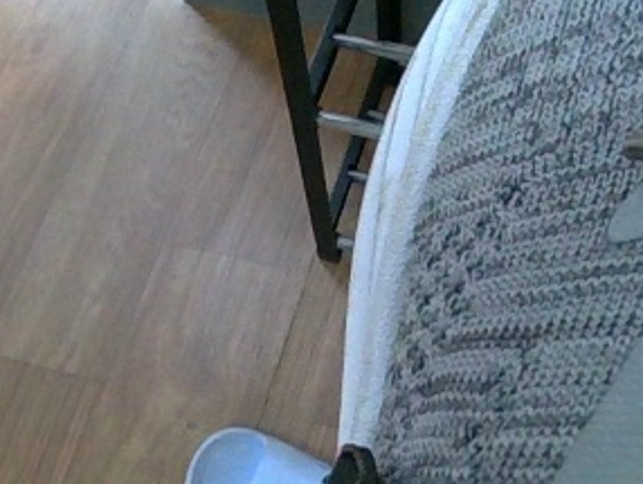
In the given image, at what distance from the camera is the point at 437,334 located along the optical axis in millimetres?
91

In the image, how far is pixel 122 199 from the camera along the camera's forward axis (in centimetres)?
73.4

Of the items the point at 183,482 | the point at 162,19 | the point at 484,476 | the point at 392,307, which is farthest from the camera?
the point at 162,19

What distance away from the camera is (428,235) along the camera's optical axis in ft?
0.331

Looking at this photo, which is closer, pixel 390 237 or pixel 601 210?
pixel 601 210

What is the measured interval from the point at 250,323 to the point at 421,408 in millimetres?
588

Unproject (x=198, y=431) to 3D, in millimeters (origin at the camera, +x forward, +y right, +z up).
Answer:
(634, -88, -135)

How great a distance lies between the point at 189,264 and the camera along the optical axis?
69.9 centimetres

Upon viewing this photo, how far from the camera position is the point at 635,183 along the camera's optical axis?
84mm

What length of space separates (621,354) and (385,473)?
0.029 m

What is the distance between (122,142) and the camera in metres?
0.762

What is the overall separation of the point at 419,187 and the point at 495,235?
2.1 cm

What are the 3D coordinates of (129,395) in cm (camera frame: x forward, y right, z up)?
(65.1, -14.1, -11.2)

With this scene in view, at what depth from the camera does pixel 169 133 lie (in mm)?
762

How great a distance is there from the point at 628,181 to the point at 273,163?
0.658 metres

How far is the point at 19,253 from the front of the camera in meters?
0.719

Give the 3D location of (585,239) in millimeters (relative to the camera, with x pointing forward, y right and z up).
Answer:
(84, 24, 0)

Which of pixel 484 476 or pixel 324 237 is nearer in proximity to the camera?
pixel 484 476

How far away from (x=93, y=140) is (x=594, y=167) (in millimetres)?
718

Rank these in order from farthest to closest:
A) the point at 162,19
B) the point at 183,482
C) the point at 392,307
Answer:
the point at 162,19 → the point at 183,482 → the point at 392,307

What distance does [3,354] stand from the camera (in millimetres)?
677

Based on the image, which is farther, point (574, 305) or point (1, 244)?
point (1, 244)

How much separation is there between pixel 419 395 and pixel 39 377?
2.046 feet
